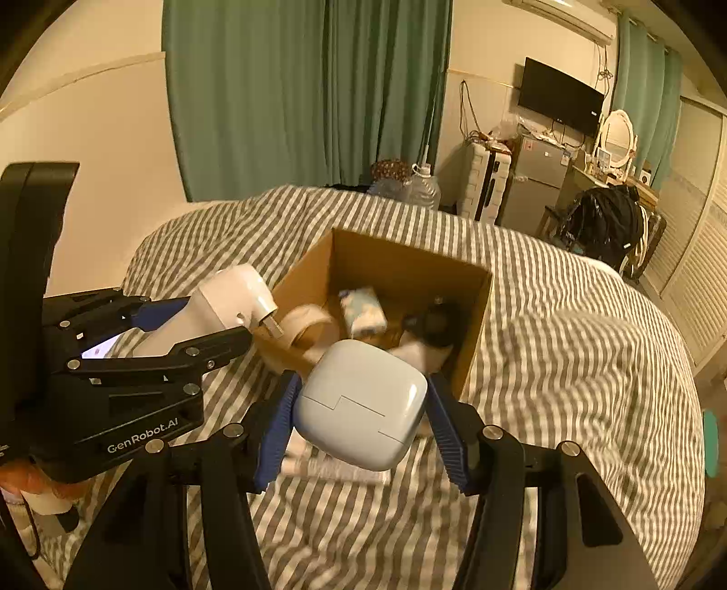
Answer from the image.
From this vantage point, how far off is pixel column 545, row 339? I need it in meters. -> 0.330 m
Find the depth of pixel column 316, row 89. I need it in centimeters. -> 164.5 cm
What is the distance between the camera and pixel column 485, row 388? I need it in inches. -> 12.4 in
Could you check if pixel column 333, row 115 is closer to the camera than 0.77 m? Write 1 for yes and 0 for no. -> 0
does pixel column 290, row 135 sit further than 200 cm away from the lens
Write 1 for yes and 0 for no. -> 0
